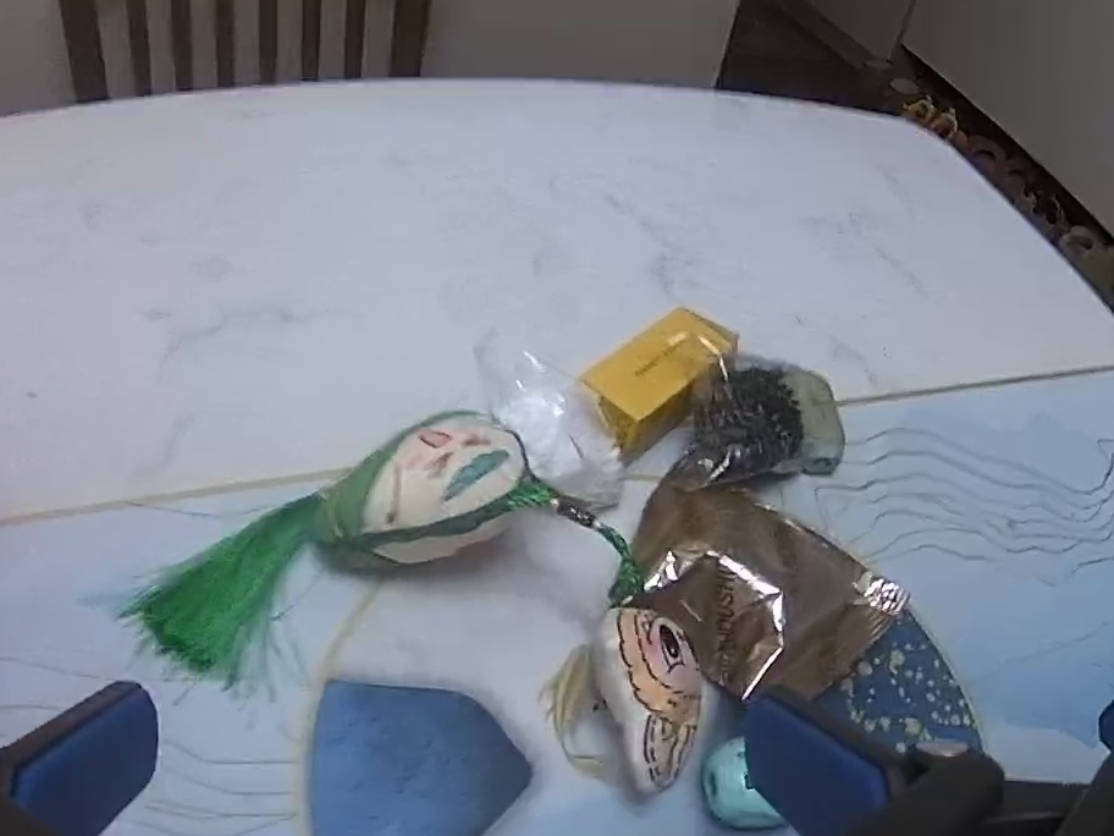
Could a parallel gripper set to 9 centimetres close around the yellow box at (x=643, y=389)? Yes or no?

yes

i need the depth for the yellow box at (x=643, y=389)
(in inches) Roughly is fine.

Estimated at 13 inches.

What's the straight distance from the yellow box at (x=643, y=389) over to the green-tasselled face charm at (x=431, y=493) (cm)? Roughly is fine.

roughly 10 centimetres

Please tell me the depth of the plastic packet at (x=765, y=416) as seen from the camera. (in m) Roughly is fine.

The camera is 0.34 metres from the plastic packet at (x=765, y=416).

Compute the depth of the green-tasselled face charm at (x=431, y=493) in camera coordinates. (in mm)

About 283 millimetres from the camera.

